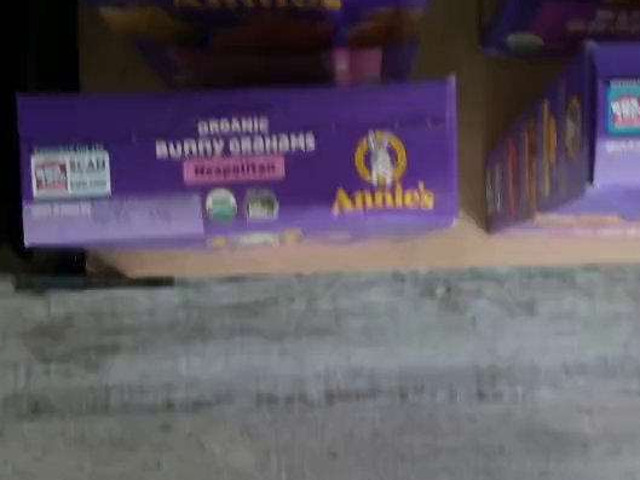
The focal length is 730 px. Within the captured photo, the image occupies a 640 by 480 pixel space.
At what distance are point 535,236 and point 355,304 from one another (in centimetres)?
13.9

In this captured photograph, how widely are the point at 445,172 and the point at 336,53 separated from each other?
0.145 meters

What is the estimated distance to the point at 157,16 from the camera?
1.003 ft

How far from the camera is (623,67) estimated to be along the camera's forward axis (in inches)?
8.66

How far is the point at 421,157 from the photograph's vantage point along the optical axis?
8.78 inches

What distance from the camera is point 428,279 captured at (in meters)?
0.489

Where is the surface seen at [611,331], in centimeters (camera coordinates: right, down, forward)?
(19.0, 6.0, 47.7)

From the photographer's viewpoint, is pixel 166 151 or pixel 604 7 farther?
pixel 604 7

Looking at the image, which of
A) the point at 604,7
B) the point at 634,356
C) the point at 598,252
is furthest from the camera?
the point at 634,356

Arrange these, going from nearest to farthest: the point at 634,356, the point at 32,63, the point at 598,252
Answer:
the point at 32,63 → the point at 598,252 → the point at 634,356

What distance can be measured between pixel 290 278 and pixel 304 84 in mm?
147

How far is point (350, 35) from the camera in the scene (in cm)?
32.4

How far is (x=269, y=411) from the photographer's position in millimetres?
490

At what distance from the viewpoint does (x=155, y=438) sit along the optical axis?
0.494 meters

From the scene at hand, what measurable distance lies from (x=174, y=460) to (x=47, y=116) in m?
0.322

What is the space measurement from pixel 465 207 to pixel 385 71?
0.094 metres

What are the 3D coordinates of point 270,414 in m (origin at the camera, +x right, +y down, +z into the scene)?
(-0.033, 0.118, 0.489)

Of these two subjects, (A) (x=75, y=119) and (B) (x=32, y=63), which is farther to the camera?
(B) (x=32, y=63)

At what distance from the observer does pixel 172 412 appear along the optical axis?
1.623 feet

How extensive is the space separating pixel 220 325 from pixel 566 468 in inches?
9.68

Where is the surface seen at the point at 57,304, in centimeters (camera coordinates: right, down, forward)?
(-18.2, 4.5, 50.8)

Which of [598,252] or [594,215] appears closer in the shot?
[594,215]

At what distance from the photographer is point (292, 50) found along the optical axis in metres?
0.343
